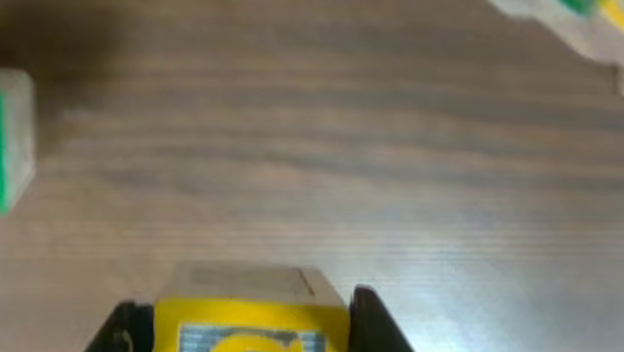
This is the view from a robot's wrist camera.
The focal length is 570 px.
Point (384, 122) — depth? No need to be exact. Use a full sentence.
The z-distance from the camera to point (384, 122) is 18 cm.
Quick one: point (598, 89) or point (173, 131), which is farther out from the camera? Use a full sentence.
Between point (173, 131) and point (598, 89), the one lying at greater depth is point (598, 89).
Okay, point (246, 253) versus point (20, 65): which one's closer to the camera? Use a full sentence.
Between point (246, 253) and point (20, 65), the one more in the foreground is point (20, 65).
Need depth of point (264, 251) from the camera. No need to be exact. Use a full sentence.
Point (264, 251) lies at roughly 18 cm from the camera.
